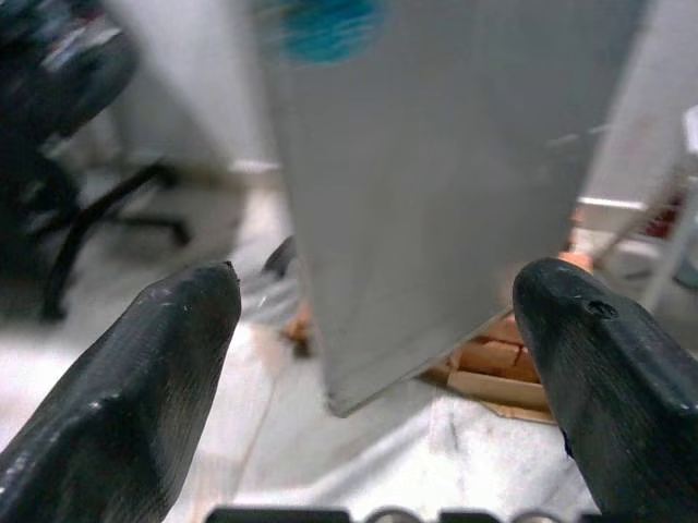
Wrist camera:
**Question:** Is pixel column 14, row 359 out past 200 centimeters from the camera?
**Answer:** No

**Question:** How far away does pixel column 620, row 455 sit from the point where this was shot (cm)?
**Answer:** 6.6 centimeters, roughly.

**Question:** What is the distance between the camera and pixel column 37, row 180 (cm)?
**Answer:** Pixel column 37, row 180 sits about 86.3 centimeters away.

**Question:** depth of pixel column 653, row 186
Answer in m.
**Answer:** It's about 1.060 meters away.

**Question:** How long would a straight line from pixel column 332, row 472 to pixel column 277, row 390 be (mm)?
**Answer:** Around 201 millimeters.

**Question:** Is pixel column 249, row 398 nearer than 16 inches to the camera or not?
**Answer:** No

